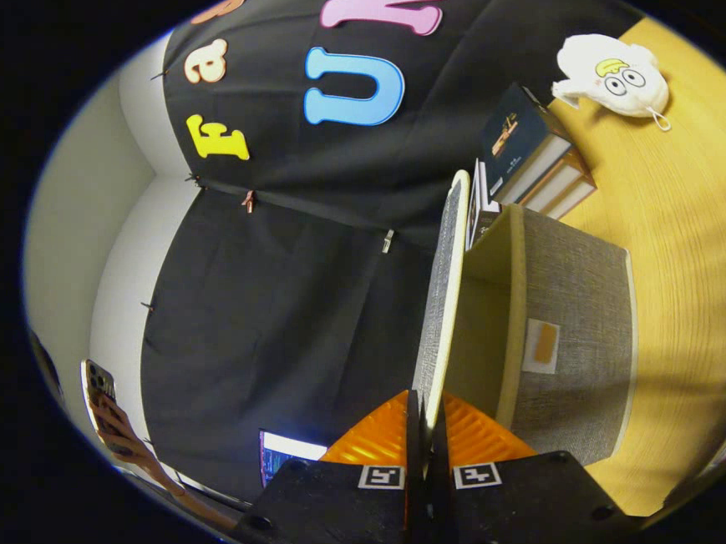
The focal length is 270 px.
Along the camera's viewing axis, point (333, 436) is 0.931 meters out.
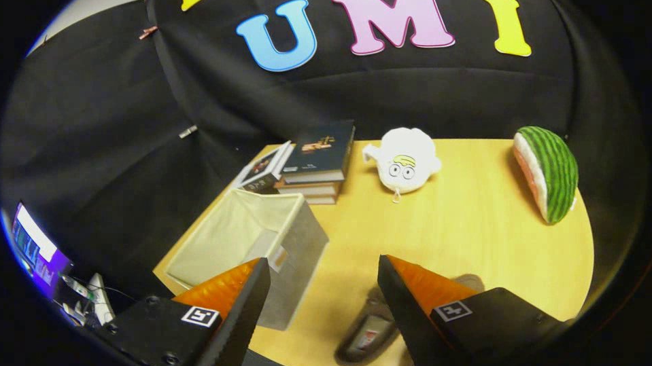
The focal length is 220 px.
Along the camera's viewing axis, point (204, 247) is 0.401 meters out.
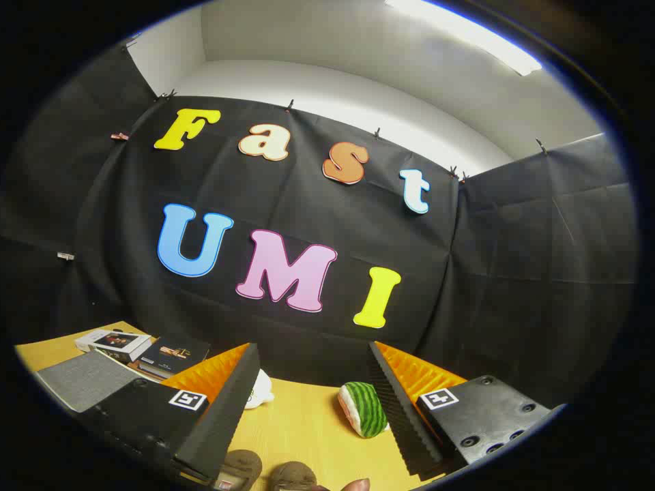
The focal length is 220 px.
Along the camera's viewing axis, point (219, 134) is 0.902 meters out.
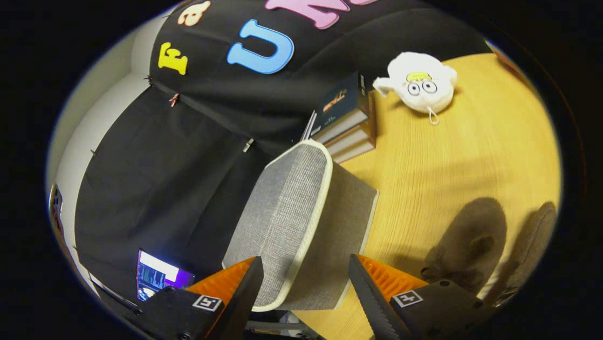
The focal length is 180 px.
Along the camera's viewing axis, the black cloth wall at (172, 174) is 0.940 meters out.
